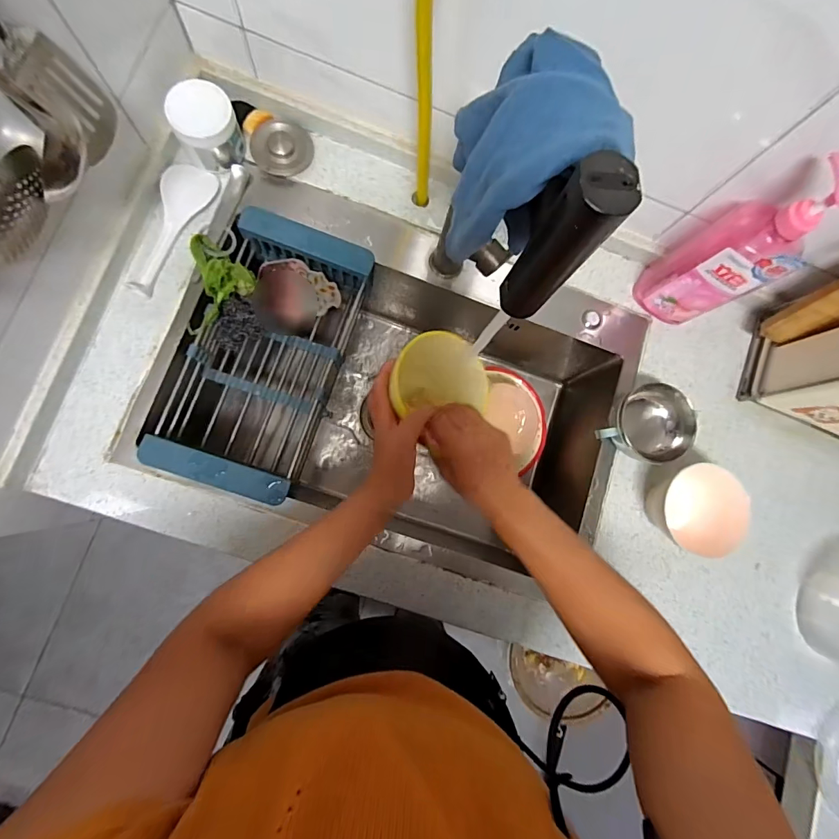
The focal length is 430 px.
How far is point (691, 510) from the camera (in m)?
0.547
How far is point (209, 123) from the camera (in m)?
0.535
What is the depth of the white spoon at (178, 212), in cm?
57.7
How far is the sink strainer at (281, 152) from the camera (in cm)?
60.9
